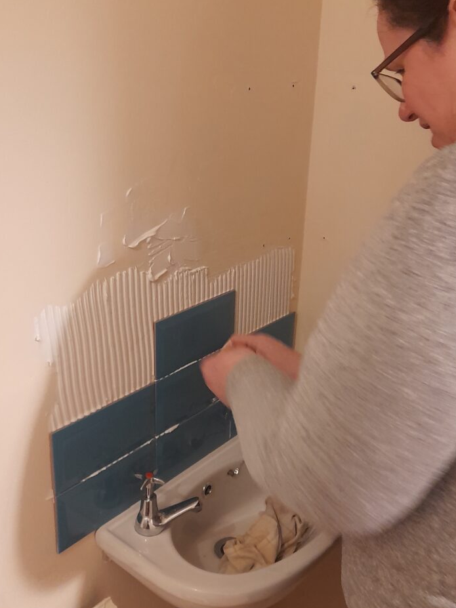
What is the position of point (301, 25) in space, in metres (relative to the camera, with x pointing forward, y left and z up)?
(1.13, -0.15, 0.55)

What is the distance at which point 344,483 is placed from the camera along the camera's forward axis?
0.51m

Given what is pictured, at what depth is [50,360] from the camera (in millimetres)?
838

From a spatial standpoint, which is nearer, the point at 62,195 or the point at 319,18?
the point at 62,195

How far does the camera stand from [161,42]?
0.87 m

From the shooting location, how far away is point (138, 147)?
884 mm

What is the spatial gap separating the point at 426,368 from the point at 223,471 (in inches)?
32.5

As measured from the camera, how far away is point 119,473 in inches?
39.6

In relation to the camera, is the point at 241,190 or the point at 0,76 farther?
the point at 241,190

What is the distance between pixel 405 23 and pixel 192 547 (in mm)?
986

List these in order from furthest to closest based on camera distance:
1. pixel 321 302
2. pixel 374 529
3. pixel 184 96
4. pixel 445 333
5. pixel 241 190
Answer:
pixel 321 302 > pixel 241 190 > pixel 184 96 > pixel 374 529 > pixel 445 333

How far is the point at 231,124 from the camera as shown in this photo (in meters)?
1.04

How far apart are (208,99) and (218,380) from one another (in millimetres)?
518

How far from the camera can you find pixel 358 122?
3.90ft

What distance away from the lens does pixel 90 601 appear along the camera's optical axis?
104 centimetres

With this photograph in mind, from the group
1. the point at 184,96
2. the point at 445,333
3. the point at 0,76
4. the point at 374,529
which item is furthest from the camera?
the point at 184,96

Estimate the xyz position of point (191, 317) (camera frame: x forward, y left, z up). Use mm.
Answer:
(1071, 68, -26)

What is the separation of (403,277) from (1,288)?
53cm

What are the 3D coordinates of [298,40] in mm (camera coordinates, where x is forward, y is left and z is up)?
(1137, -142, 526)

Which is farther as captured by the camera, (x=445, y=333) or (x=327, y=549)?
(x=327, y=549)

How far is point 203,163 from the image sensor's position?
1.01 meters

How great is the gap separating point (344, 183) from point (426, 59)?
0.66 meters

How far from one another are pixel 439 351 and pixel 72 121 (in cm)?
58
